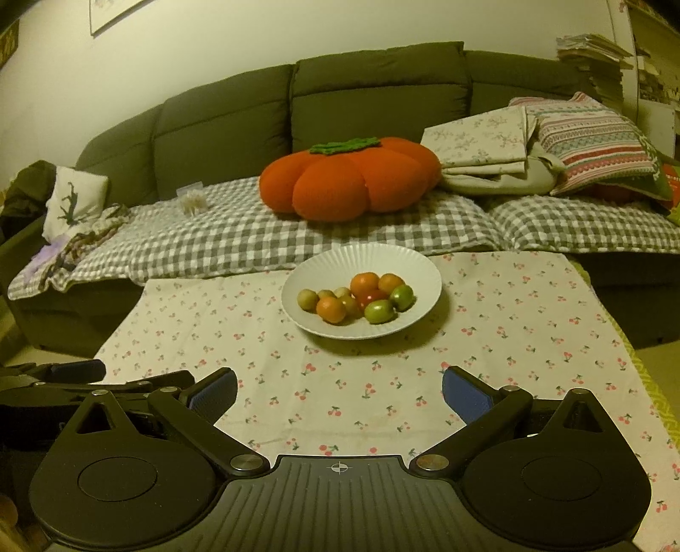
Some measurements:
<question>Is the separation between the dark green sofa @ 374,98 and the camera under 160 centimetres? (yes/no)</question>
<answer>yes</answer>
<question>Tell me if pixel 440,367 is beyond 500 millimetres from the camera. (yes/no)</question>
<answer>no</answer>
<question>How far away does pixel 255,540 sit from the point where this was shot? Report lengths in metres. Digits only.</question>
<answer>0.037</answer>
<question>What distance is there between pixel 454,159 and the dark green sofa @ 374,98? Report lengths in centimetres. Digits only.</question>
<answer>40.4</answer>
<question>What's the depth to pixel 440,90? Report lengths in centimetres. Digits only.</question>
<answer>79.5</answer>
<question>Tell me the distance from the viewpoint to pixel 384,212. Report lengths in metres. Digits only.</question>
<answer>0.557</answer>
